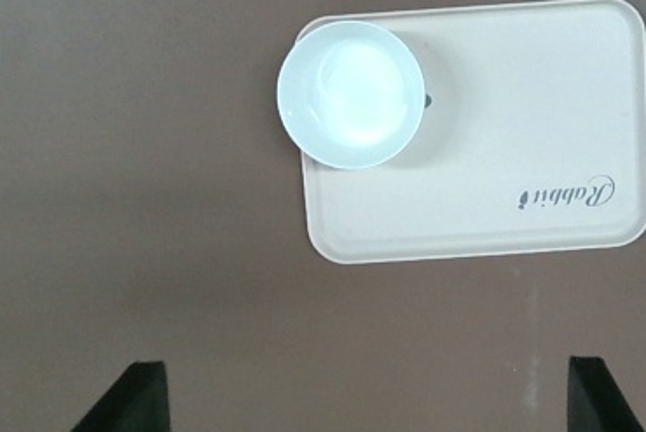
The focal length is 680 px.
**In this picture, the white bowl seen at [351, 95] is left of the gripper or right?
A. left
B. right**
A

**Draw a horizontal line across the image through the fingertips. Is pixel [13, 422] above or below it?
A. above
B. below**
B

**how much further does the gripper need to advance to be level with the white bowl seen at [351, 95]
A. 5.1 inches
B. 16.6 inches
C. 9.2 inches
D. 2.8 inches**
B

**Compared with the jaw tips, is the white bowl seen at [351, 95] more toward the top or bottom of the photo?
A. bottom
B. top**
B

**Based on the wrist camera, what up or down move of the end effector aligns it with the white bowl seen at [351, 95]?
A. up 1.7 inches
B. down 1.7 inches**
A

